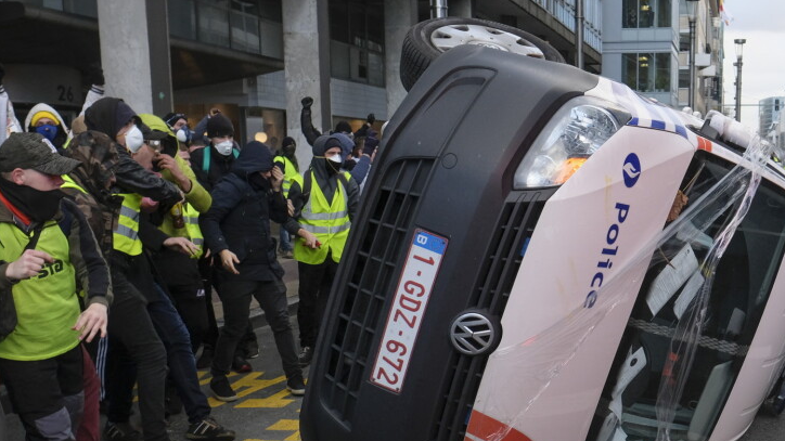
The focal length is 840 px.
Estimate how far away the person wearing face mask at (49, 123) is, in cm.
508.2
